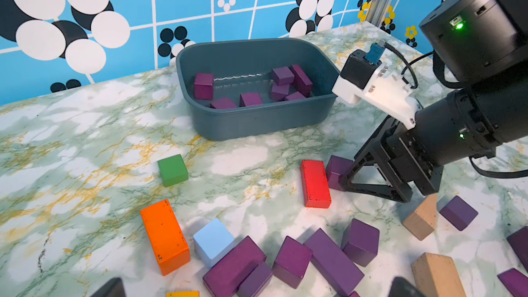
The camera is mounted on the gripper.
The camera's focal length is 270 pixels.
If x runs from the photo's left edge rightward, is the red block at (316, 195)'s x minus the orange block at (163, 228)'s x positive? yes
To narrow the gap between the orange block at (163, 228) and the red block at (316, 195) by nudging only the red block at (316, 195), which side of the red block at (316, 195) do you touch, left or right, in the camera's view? right
